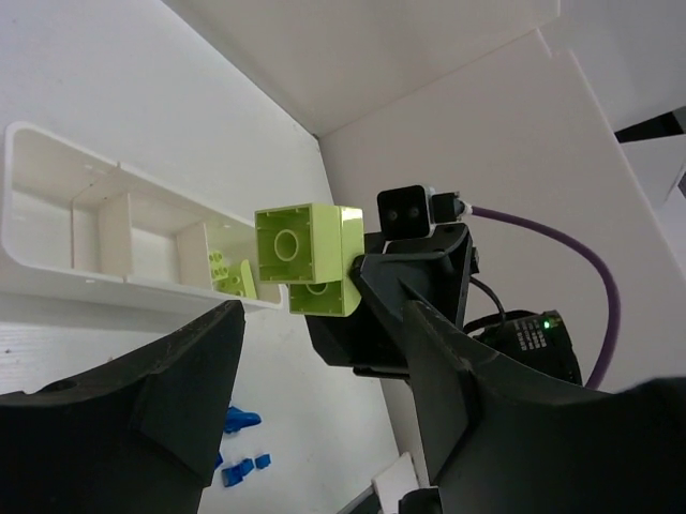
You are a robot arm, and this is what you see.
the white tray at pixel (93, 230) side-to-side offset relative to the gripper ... 8 inches to the left
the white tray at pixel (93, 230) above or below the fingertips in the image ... above
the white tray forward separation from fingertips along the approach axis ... 6 inches
